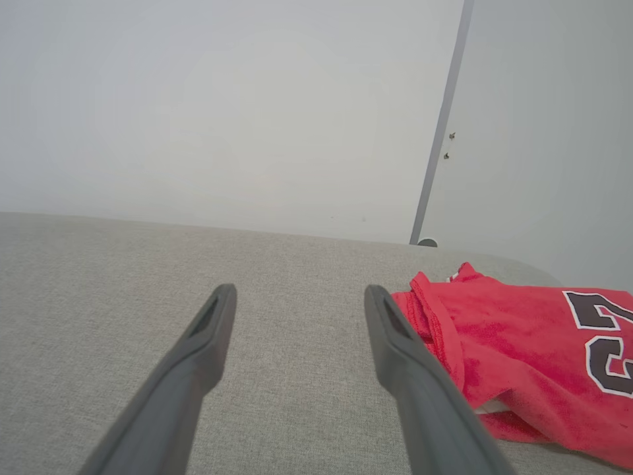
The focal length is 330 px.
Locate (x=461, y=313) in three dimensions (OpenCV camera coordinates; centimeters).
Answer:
(12.1, 6.4, 28.1)

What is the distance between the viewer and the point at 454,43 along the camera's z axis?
51.8 cm

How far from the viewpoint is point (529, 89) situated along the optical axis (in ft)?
1.85

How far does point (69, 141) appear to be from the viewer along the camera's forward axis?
24.32 inches

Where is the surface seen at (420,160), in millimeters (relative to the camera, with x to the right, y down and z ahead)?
(192, -142, 615)

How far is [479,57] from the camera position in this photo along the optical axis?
1.784 ft

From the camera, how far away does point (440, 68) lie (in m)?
0.54

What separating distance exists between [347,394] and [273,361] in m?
0.06

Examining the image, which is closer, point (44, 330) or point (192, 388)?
point (192, 388)

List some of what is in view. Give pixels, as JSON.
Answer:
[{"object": "garment", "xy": [535, 355]}]

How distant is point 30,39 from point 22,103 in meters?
0.13

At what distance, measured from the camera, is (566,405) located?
20.7 cm

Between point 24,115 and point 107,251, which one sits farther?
point 24,115

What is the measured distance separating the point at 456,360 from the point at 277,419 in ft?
0.42

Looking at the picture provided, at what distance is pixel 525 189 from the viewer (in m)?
0.65

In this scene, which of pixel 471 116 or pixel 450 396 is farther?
pixel 471 116

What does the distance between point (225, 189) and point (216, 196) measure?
0.083 feet

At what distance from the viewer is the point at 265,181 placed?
2.124 feet
